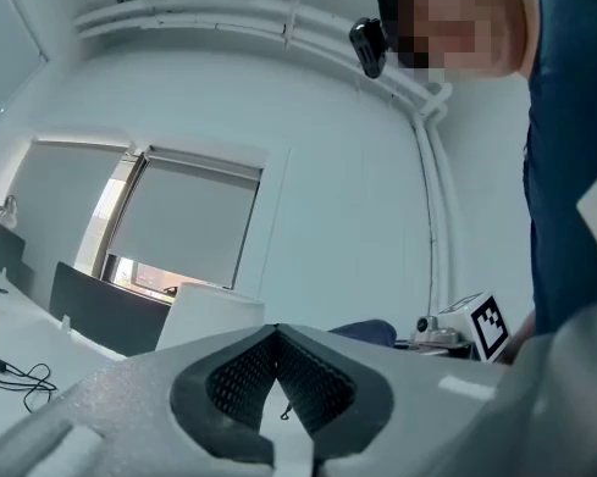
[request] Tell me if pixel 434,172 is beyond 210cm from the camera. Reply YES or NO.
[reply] NO.
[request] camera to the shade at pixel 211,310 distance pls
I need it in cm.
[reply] Roughly 18.8cm.
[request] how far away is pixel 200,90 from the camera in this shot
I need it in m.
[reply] Maybe 0.859m.
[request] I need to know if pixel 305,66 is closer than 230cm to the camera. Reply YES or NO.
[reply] YES.
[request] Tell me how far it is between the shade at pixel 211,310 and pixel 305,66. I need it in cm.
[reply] Around 180.5cm, point to point.
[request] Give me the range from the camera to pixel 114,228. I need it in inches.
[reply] Depth: 28.9in.
